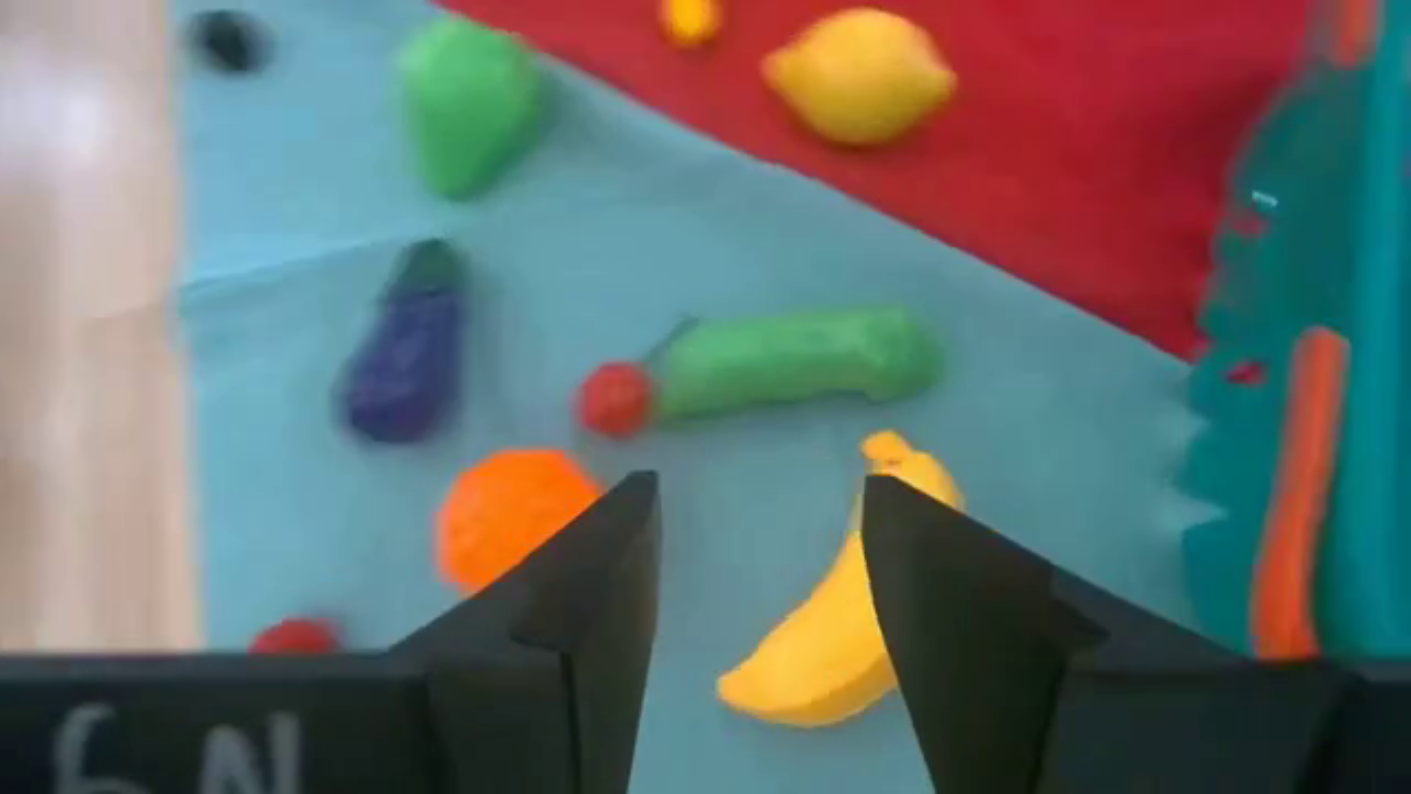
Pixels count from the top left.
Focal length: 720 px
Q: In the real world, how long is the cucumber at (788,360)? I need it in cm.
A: 9.3 cm or so.
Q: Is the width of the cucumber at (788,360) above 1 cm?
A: yep
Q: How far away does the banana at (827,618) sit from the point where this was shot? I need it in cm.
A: It's 19.9 cm away.
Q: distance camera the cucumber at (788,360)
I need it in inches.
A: 8.6 in from the camera.
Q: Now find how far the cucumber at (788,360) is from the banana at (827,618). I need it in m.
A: Around 0.076 m.
